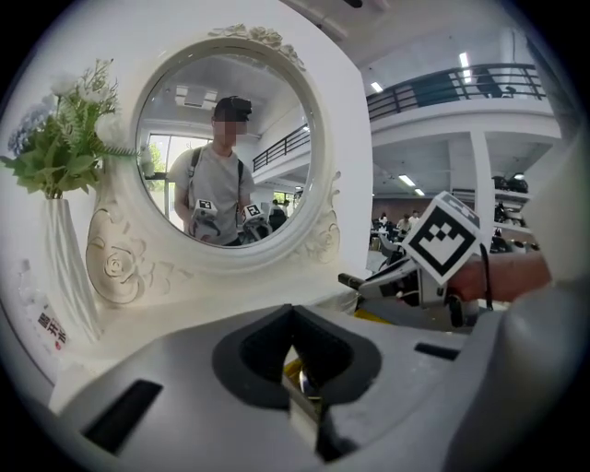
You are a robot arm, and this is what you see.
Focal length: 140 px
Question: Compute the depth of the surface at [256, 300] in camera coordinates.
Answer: 26.1 centimeters

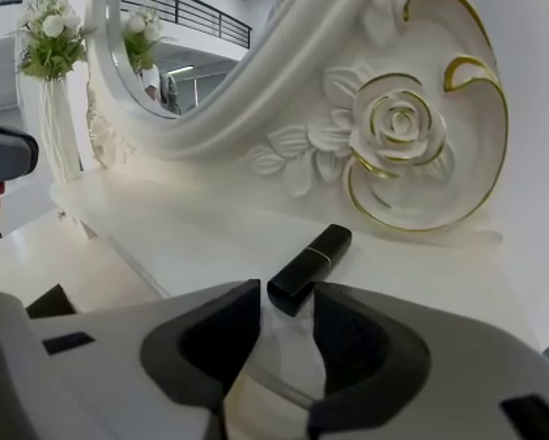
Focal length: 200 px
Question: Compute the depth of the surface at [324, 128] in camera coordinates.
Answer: 13.5 centimeters

